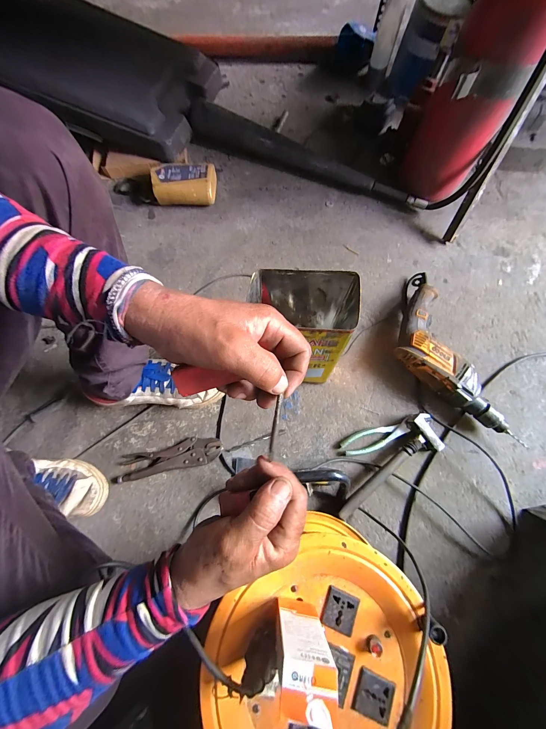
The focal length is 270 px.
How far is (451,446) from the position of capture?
59.2 cm

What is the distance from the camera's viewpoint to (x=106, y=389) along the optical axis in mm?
480

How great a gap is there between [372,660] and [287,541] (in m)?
0.29

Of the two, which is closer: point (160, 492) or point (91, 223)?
point (91, 223)

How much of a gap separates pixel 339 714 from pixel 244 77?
175.2 cm

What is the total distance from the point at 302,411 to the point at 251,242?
0.47 meters

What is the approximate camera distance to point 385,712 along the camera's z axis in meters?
0.32

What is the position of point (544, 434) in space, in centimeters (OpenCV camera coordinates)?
(61.1, 15.8, 60.8)

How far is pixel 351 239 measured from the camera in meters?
0.76

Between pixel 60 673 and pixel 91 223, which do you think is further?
pixel 91 223

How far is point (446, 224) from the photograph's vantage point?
0.78 metres

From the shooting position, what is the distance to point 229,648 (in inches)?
12.91

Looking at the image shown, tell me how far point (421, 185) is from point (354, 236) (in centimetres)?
22.2

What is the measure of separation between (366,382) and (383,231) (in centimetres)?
46.2

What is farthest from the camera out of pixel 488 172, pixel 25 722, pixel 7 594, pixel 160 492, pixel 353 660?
pixel 488 172

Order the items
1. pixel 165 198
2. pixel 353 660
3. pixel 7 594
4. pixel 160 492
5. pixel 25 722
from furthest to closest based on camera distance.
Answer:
pixel 165 198 > pixel 160 492 > pixel 353 660 > pixel 7 594 > pixel 25 722

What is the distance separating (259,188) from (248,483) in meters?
0.89

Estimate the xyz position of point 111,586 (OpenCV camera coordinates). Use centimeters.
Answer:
(-13.3, 18.4, 22.4)

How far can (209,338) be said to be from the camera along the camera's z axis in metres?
0.18

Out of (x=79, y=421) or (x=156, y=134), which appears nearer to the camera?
(x=79, y=421)

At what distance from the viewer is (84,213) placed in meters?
0.27

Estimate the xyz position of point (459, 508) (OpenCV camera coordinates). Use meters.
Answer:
(0.385, 0.298, 0.559)

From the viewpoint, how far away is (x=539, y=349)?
0.67m
